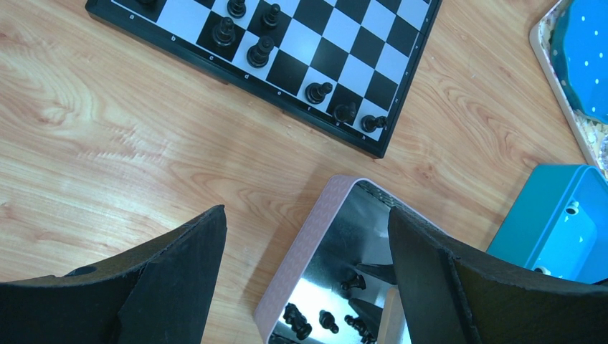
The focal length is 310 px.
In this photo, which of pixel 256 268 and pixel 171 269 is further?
pixel 256 268

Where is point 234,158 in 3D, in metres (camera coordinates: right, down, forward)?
(-0.069, -0.015, 0.285)

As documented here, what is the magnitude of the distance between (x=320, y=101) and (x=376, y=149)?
3.13 inches

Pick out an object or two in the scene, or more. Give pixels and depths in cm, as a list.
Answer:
- board [356, 68]: 30.5 cm
- table [107, 143]: 24.8 cm

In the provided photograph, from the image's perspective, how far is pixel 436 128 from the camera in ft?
1.195

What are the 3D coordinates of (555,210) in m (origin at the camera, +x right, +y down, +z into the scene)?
(0.294, 0.042, 0.367)

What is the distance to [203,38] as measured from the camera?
254 mm

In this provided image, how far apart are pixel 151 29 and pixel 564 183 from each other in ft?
1.564

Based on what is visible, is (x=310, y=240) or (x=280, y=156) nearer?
(x=310, y=240)

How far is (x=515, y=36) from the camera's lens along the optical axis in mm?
401

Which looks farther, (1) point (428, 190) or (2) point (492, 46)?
(2) point (492, 46)

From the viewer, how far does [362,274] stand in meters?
0.334

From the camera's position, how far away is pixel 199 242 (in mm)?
111

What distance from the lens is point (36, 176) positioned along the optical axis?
0.765 ft

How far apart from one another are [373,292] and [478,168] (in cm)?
20.6

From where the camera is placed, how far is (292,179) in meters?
0.305

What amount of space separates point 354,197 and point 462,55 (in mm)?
223

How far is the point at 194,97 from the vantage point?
27.0cm
